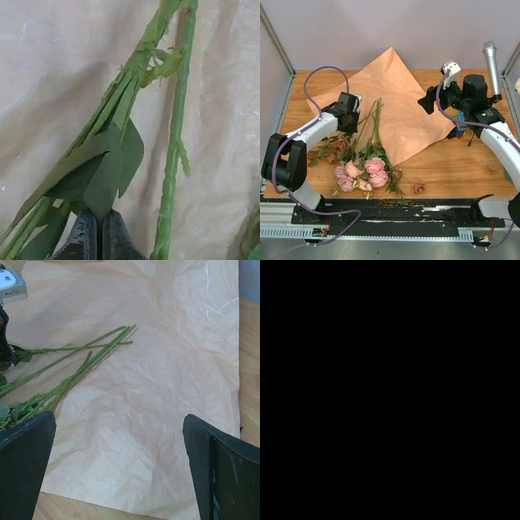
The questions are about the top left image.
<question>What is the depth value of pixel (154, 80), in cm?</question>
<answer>approximately 17.3cm</answer>
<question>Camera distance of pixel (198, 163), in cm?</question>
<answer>approximately 19.0cm</answer>
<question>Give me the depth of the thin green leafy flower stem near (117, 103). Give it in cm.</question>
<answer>approximately 13.9cm</answer>
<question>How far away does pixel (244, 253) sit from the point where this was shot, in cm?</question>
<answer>approximately 20.0cm</answer>
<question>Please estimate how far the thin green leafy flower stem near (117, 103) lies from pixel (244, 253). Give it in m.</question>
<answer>approximately 0.109m</answer>
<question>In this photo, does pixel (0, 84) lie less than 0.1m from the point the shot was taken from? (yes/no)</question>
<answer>no</answer>
